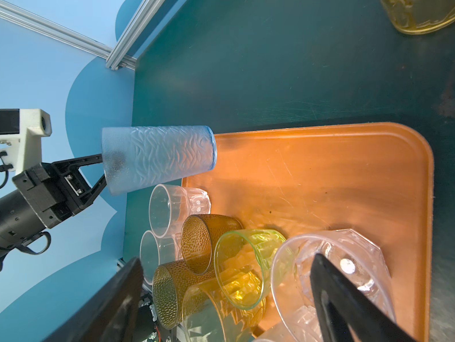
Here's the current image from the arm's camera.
Along whichever side is longest, how long is the frosted tumbler at (148, 156)? (Unit: millimeters) 149
Distance between the orange tray at (297, 181) and the frosted tumbler at (148, 156) please
(Unit: millimeters) 195
